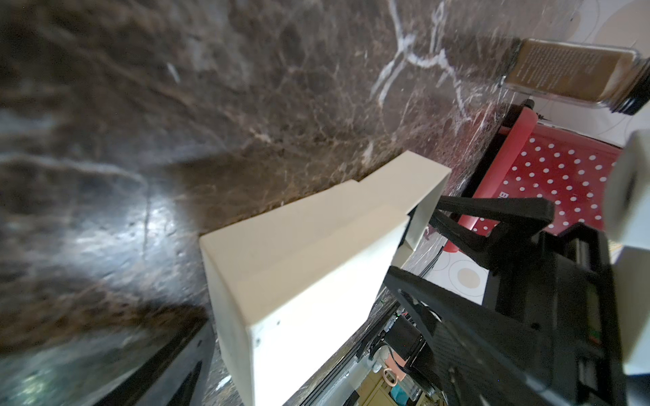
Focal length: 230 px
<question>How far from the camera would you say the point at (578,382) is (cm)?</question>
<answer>9.8 cm</answer>
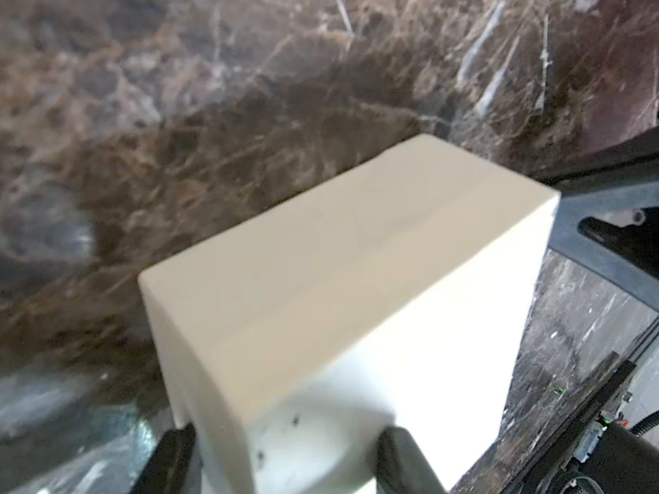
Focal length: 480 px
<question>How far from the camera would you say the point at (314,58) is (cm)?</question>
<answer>9.2 cm</answer>
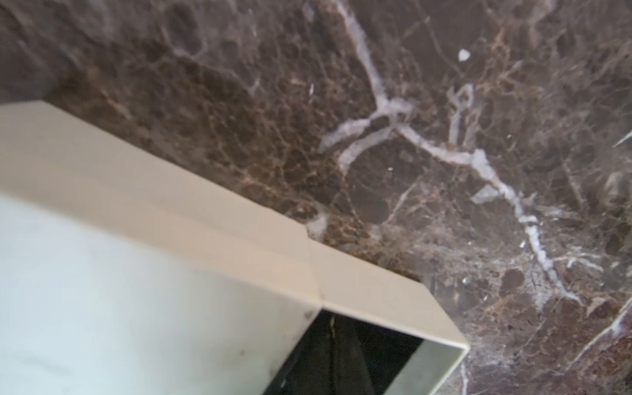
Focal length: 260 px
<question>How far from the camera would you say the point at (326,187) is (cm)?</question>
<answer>9.4 cm</answer>
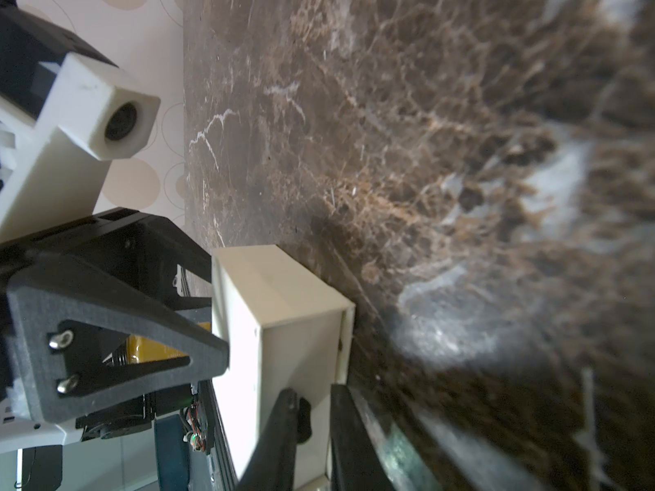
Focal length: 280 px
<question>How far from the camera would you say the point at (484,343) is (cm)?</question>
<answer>6.5 cm</answer>
